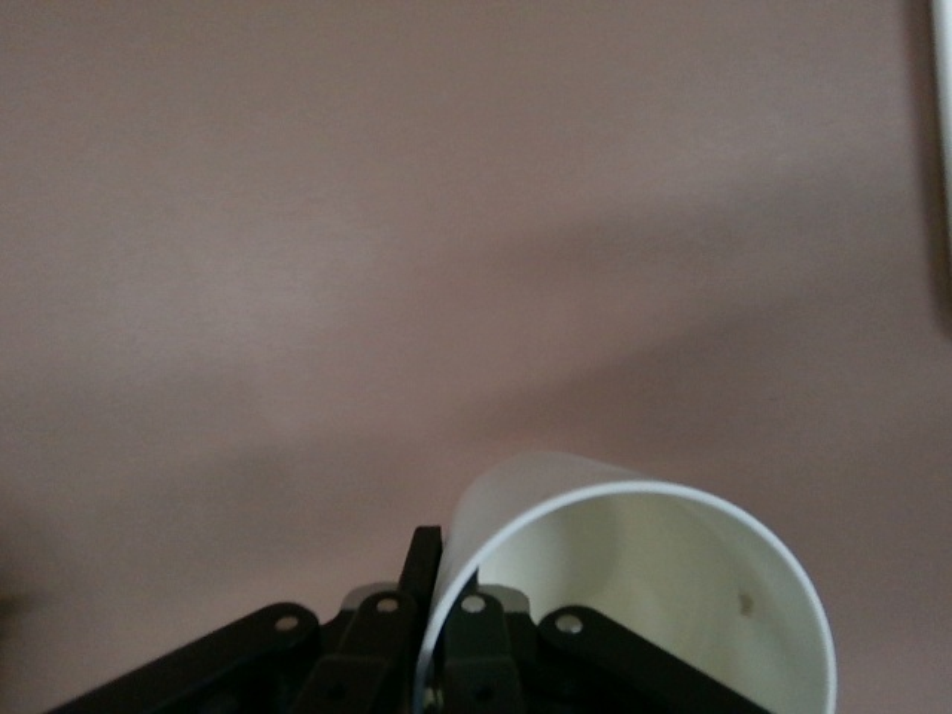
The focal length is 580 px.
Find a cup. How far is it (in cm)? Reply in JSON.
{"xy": [567, 528], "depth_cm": 23.9}
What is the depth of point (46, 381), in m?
0.318
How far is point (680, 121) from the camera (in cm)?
30.3
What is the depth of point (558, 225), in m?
0.311
